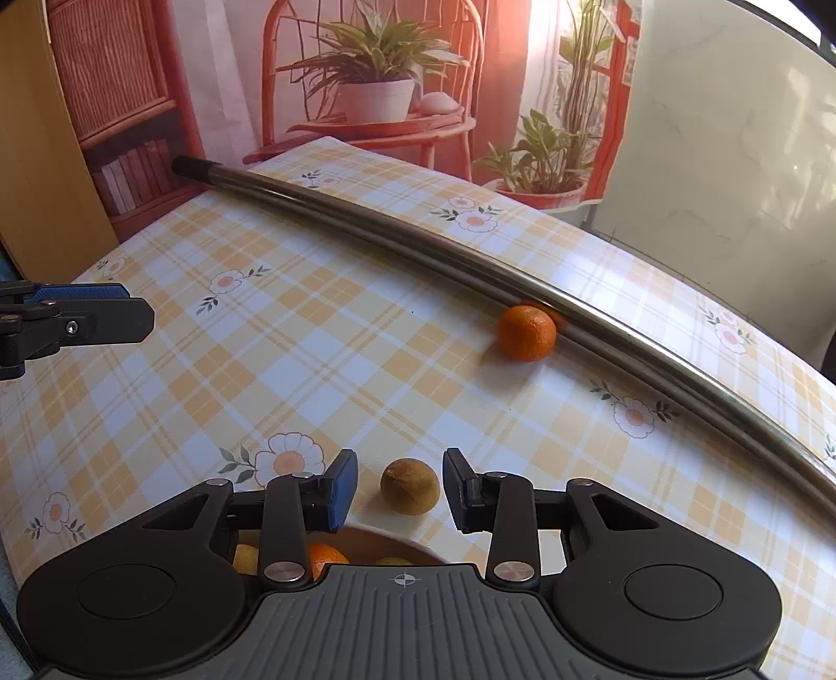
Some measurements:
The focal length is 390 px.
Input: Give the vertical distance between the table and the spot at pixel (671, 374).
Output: 2.2 cm
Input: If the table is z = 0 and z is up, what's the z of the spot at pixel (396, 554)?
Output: 2.5 cm
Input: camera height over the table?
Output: 18.9 cm
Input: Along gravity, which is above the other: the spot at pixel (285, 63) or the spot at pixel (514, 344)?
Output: The spot at pixel (285, 63)
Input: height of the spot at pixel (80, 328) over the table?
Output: 11.5 cm
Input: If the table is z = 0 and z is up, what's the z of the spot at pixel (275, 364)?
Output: 0.0 cm
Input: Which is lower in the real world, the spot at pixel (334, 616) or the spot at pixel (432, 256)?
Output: The spot at pixel (432, 256)
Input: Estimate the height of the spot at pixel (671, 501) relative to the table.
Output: 0.0 cm
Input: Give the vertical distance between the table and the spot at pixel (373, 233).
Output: 1.6 cm
